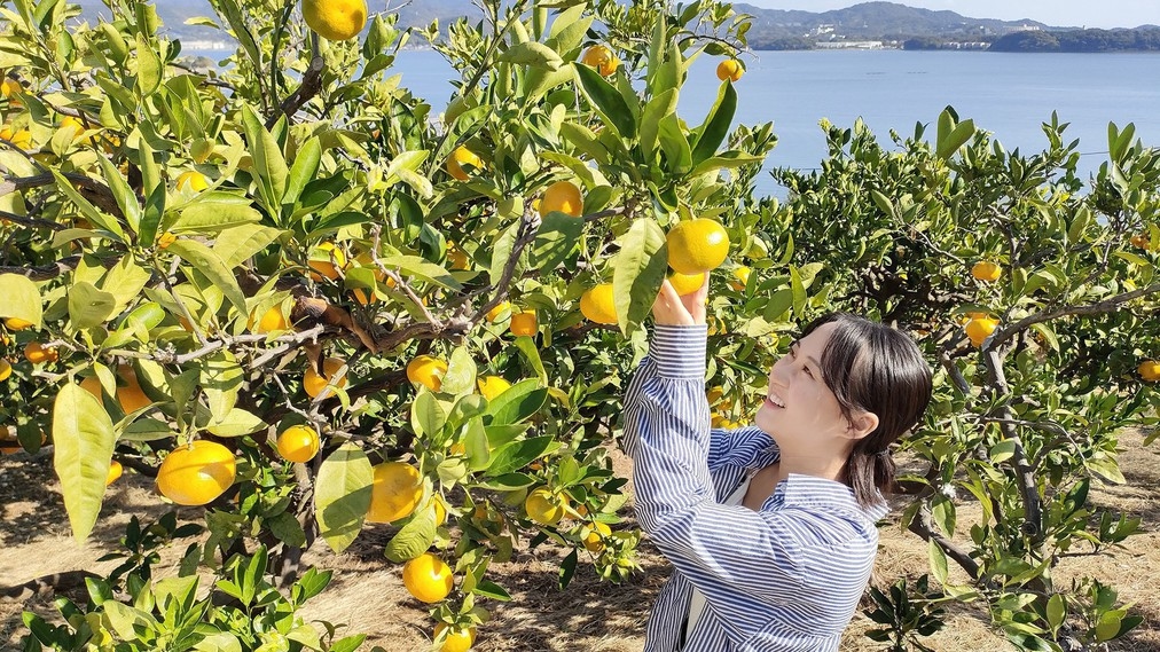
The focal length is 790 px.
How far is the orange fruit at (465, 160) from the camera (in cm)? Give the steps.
Edges: (450, 174), (475, 154)
Real size ~ 5.8 cm
Size in the image = sqrt((475 - 450)**2 + (174 - 154)**2) = 32 px
Distance from the camera = focal length * real size / size in the image = 790 * 5.8 / 32 = 143.2 cm
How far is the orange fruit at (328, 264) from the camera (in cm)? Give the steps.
Edges: (309, 259), (340, 277)
Real size ~ 5.3 cm
Size in the image = sqrt((340 - 309)**2 + (277 - 259)**2) = 36 px
Distance from the camera = focal length * real size / size in the image = 790 * 5.3 / 36 = 116.3 cm
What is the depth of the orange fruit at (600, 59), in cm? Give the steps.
Edges: (585, 49), (616, 70)
Real size ~ 8.9 cm
Size in the image = sqrt((616 - 585)**2 + (70 - 49)**2) = 37 px
Distance from the camera = focal length * real size / size in the image = 790 * 8.9 / 37 = 190.0 cm
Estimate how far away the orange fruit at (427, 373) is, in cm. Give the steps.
Edges: (407, 365), (443, 377)
Real size ~ 5.7 cm
Size in the image = sqrt((443 - 407)**2 + (377 - 365)**2) = 38 px
Distance from the camera = focal length * real size / size in the image = 790 * 5.7 / 38 = 118.5 cm
